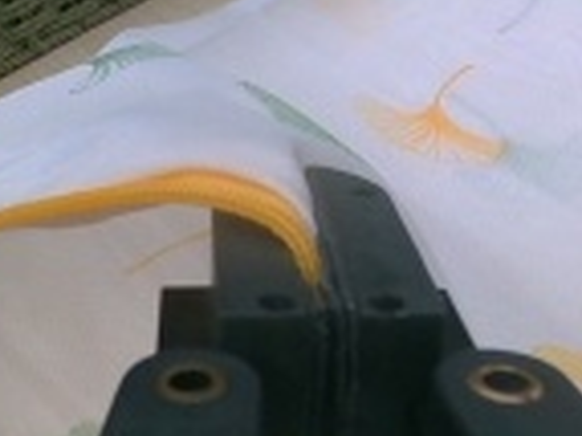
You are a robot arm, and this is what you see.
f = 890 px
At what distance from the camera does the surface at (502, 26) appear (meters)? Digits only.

0.357

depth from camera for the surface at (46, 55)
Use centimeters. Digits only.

35.7

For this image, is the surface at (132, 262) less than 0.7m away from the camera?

yes

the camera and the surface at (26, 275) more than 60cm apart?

no

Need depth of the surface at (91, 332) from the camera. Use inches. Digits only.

10.3

